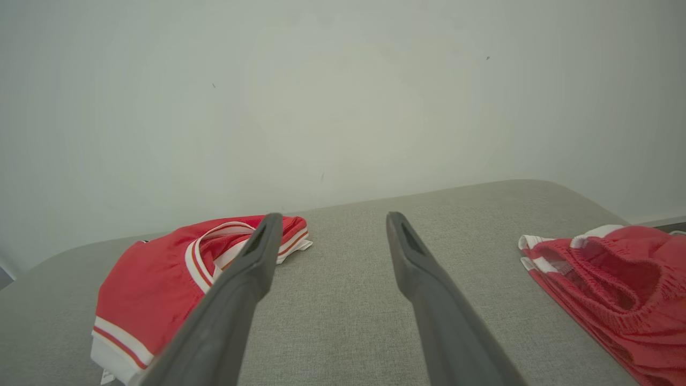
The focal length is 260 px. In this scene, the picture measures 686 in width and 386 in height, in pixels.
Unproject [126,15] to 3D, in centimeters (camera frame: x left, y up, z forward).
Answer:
(41.3, 33.7, 47.8)

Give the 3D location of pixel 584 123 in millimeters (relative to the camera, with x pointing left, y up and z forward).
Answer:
(-518, 145, 543)

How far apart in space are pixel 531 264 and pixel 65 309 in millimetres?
561

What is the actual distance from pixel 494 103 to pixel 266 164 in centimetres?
50.3

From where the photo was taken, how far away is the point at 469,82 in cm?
51.6

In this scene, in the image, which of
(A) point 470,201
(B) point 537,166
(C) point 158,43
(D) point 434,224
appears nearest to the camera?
(D) point 434,224

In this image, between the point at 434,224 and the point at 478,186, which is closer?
the point at 434,224

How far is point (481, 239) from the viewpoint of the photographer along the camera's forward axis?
314 mm

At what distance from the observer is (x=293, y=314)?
0.258 m

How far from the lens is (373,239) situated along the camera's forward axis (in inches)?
13.53

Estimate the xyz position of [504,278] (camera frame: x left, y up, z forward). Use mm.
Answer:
(-161, -86, 258)

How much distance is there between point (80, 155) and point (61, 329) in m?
0.490

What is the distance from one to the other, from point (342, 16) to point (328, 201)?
1.251 ft

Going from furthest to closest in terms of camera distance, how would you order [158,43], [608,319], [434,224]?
[158,43] → [434,224] → [608,319]

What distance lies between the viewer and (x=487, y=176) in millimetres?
599

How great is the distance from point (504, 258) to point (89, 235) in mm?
962

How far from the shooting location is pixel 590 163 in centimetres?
58.0

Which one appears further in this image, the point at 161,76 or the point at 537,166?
the point at 537,166

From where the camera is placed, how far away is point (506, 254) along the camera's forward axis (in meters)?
0.285

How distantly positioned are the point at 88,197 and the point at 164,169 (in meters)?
0.242

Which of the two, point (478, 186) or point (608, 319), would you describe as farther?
point (478, 186)

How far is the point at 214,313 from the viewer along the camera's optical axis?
63 millimetres

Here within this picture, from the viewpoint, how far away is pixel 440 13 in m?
0.471
